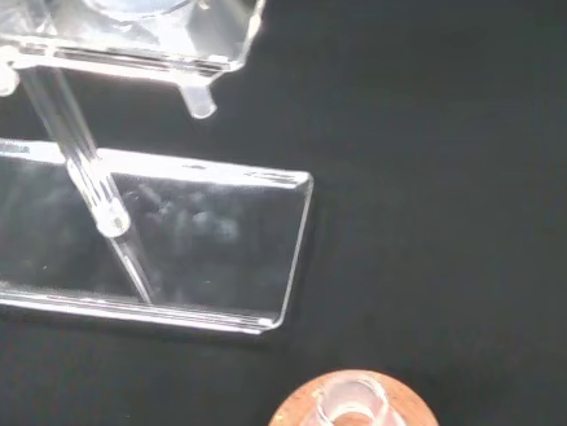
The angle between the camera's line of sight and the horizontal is 57°.
